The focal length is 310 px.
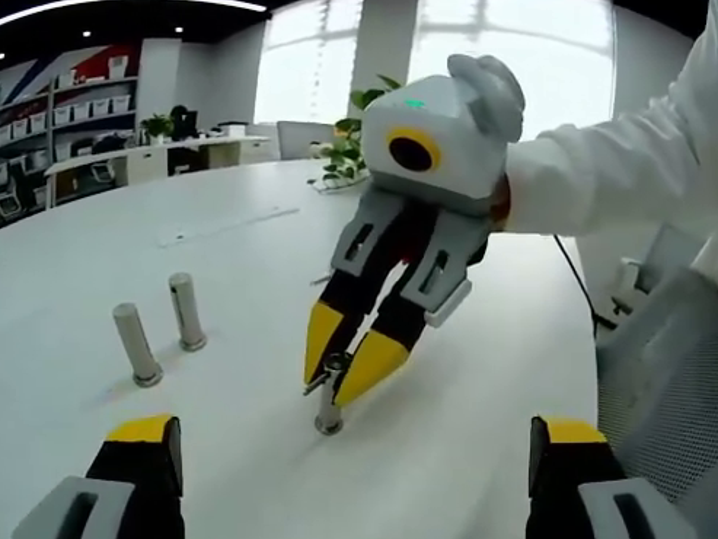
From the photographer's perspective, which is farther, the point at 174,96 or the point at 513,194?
the point at 174,96

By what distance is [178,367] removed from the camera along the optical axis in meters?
0.207

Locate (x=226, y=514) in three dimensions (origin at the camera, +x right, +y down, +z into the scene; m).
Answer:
(-0.072, 0.133, 0.116)

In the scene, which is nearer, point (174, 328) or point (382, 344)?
point (382, 344)

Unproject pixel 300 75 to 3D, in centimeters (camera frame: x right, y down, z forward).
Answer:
(-68.1, -237.0, 314.4)

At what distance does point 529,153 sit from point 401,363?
0.176 meters

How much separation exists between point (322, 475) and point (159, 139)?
3.453 metres

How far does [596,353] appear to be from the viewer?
0.305 metres

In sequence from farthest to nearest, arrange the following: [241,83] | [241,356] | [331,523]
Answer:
[241,83] > [241,356] > [331,523]

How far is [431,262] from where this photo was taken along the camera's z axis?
0.163 meters

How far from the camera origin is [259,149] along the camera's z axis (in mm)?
2986

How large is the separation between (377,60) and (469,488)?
3.149 meters

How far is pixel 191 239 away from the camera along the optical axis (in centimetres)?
42.7

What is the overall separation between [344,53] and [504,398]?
349.9 centimetres

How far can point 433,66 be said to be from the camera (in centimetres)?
220.5

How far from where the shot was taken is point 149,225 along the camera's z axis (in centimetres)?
47.0

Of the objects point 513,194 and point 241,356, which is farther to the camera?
point 241,356

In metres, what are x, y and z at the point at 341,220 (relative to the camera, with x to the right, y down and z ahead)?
(-0.033, -0.094, 0.585)

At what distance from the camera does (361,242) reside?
18.7 centimetres

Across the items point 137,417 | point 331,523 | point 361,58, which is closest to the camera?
point 331,523

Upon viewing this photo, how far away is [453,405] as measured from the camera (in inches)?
8.46

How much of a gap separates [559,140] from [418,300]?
0.190 meters

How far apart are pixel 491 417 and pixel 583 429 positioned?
148 millimetres
